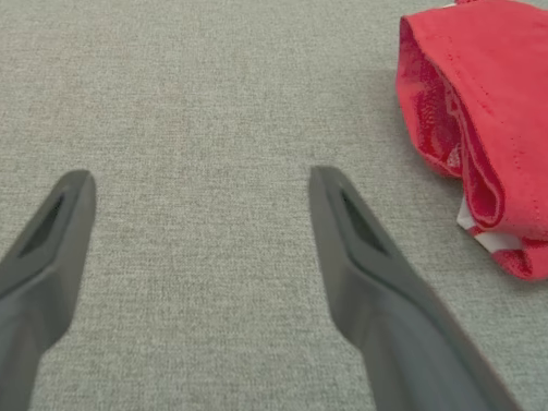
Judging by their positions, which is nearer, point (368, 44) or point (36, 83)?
point (36, 83)

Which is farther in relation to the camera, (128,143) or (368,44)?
(368,44)

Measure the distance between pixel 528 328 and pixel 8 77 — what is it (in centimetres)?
26.2

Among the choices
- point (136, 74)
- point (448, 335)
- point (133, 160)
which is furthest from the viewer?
point (136, 74)

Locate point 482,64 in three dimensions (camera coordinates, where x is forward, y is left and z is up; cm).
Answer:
(24.2, -8.8, 6.1)

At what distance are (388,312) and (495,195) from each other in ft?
0.460

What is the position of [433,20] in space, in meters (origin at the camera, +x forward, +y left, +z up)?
(0.259, -0.074, 0.087)

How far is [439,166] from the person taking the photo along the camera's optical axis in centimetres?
23.5

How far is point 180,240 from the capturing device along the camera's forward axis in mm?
208

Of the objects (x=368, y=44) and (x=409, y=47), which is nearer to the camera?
(x=409, y=47)

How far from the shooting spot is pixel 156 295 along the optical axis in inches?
7.59

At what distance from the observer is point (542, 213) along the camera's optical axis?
0.195 metres

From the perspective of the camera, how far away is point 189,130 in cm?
25.1

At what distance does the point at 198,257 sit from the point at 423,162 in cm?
11.1

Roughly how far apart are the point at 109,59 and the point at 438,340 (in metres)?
0.260

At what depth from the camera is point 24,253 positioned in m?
0.084

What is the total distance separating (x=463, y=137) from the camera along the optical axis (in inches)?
8.72

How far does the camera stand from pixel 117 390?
17.2 cm

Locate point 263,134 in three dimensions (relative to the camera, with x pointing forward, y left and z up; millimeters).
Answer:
(253, 5, 33)

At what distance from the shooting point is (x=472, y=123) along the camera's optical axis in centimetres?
21.4

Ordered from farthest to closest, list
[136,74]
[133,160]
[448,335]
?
[136,74], [133,160], [448,335]

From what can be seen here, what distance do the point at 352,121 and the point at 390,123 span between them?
0.018 meters

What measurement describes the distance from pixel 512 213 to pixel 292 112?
0.366ft
